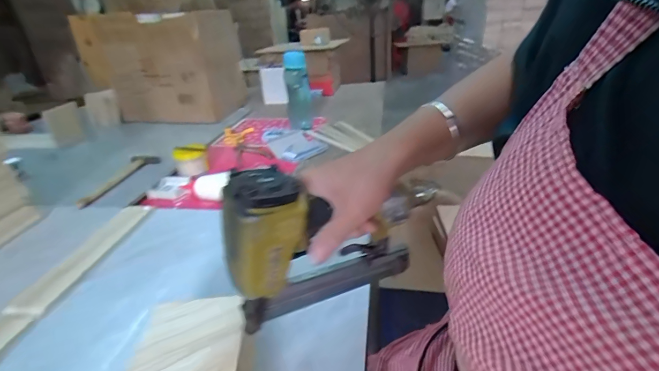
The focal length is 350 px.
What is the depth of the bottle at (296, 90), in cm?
110.0
